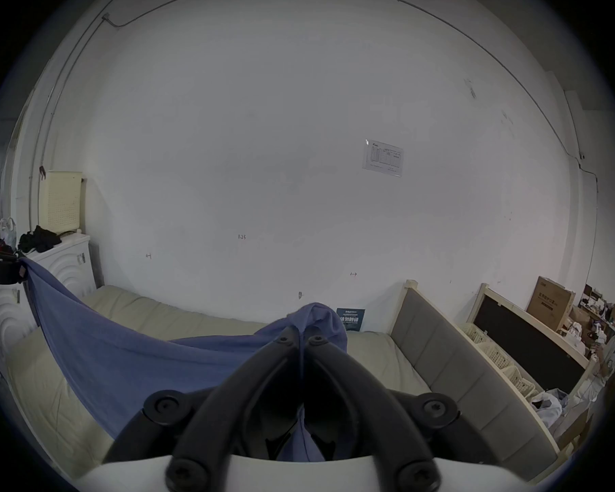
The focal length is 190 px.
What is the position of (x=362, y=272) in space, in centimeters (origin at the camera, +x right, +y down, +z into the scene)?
(30.4, 14.5, 102.8)

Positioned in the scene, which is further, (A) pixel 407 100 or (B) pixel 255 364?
(A) pixel 407 100

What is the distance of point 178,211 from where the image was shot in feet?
2.967

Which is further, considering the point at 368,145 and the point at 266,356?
the point at 368,145

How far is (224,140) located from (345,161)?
0.631m

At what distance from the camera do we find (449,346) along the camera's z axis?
1.803 feet

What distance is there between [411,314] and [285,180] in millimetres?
934

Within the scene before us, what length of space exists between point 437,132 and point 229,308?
1631 mm

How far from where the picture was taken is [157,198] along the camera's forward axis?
0.878 meters

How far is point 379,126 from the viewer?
0.854m

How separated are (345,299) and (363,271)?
7.32 inches

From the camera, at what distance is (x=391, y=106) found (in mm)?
823

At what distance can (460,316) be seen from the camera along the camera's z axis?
46.06 inches

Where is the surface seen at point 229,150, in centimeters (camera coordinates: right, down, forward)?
(-39.4, -48.6, 85.5)

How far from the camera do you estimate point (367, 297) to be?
1063 millimetres

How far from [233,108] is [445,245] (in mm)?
1464

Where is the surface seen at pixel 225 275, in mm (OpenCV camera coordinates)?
(-449, 160, 992)

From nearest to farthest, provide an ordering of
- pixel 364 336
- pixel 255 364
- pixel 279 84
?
pixel 255 364 < pixel 279 84 < pixel 364 336

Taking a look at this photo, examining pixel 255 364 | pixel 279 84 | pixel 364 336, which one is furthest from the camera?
pixel 364 336

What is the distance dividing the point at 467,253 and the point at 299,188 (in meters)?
1.203

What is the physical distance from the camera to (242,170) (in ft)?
2.897

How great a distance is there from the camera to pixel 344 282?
103.5cm

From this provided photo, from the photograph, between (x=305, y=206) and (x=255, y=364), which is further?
(x=305, y=206)
